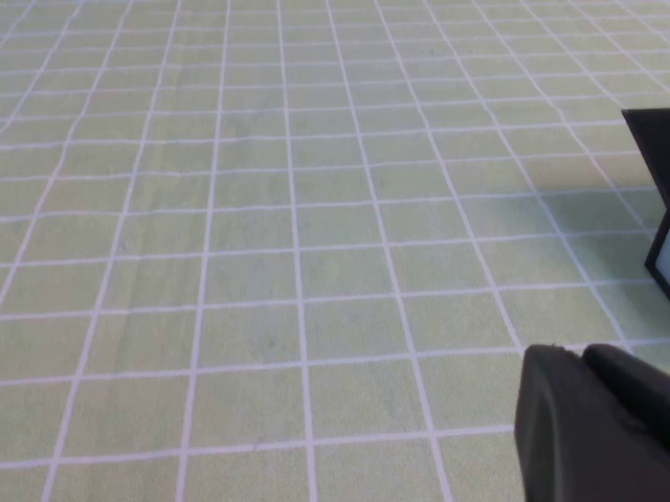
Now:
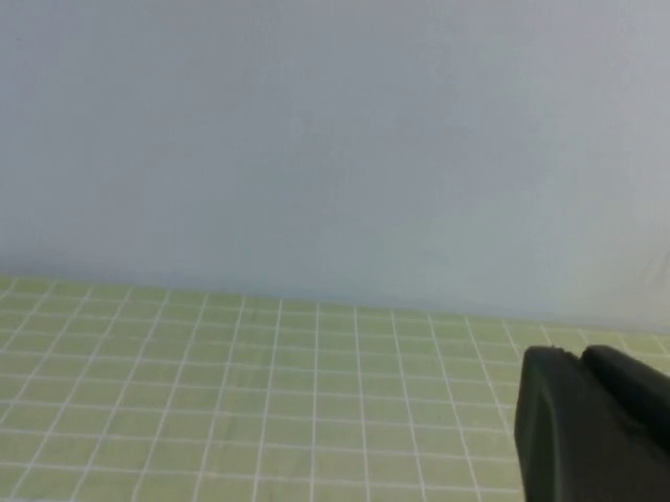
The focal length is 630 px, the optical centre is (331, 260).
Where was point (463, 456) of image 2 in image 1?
[464, 73]
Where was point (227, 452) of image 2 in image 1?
[182, 92]
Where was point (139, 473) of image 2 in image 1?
[76, 114]
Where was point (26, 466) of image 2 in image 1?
out of view
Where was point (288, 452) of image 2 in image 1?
[255, 86]
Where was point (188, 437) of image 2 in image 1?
[133, 83]
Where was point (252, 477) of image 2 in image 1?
[215, 108]
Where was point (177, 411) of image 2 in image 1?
[116, 64]
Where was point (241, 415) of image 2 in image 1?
[195, 63]
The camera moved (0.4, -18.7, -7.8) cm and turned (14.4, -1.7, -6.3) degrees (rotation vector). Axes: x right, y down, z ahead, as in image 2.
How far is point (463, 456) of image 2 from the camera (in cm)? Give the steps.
In image 1: (464, 73)
Lens distortion: small
Without the rotation = (464, 73) rotated by (-14.4, 1.7, 6.3) degrees = (489, 252)
Parallax in y = 252 - 456 = -204 px
Pixels from centre = 252 - 260 = -8 px
Depth = (focal length · move down - pixels from centre · move ahead) / parallax = (630 · (-18.7) - (-8) · (-7.8)) / (-204) = (-11781 - 62.4) / (-204) = -11843.4 / (-204) = 58.1 cm
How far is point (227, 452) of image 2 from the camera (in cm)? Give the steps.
In image 1: (182, 92)
Lens distortion: small
Without the rotation = (182, 92) rotated by (-14.4, 1.7, 6.3) degrees = (217, 241)
Parallax in y = 241 - 452 = -211 px
Pixels from centre = 241 - 260 = -19 px
Depth = (focal length · move down - pixels from centre · move ahead) / parallax = (630 · (-18.7) - (-19) · (-7.8)) / (-211) = (-11781 - 148.2) / (-211) = -11929.2 / (-211) = 56.5 cm
